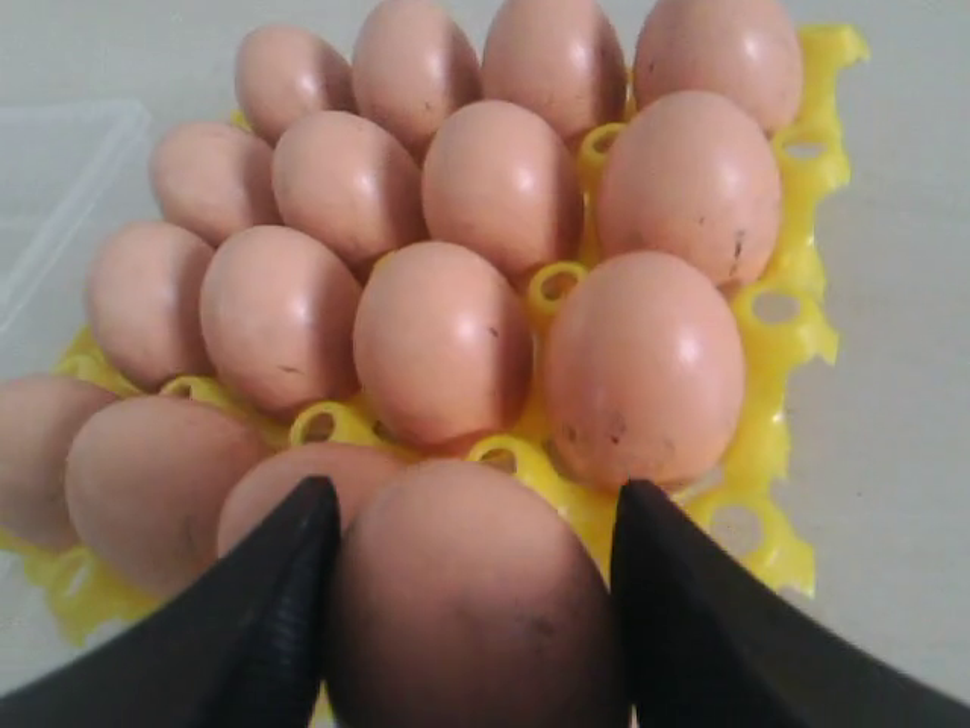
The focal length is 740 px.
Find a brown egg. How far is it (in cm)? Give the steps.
Location: (281, 296)
Edges: (278, 416), (281, 228)
Span in pixels = sqrt((281 - 278)^2 + (416 - 228)^2) = 188 px
Actual span ≈ 4.9 cm
Depth = focal length * actual span / span in pixels = 740 * 4.9 / 188 = 19.3 cm
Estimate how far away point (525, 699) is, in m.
0.089
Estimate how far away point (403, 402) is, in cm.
16.7
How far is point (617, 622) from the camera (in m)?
0.107
